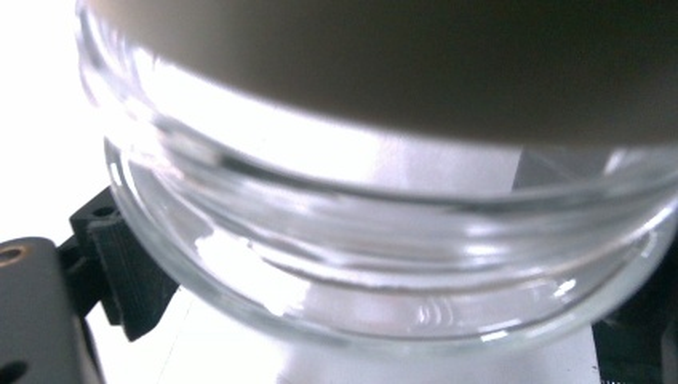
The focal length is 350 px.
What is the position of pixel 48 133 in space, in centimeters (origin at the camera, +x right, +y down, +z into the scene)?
(-18.7, -3.8, 22.2)

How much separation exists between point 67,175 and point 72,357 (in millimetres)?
205

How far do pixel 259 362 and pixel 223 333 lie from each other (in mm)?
23

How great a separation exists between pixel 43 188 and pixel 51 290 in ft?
0.622

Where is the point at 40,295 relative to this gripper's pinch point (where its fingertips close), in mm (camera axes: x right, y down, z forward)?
(-55, 22, -50)

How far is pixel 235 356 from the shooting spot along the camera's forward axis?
16.1cm

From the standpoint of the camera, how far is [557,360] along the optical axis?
0.531 feet

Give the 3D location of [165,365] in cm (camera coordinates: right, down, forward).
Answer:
(-8.0, 8.0, 15.8)

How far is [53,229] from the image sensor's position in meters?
0.189

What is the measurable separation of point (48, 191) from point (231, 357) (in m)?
0.147

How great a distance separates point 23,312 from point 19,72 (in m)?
0.285

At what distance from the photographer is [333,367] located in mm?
159

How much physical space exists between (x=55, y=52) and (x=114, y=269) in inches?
11.28

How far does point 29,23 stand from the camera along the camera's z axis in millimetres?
280

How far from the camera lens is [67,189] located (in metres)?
0.202

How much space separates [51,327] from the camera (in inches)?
2.07

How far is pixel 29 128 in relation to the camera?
22.3cm

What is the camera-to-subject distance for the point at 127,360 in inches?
6.24

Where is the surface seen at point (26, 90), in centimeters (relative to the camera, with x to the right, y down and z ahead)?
(-21.8, -7.1, 24.0)
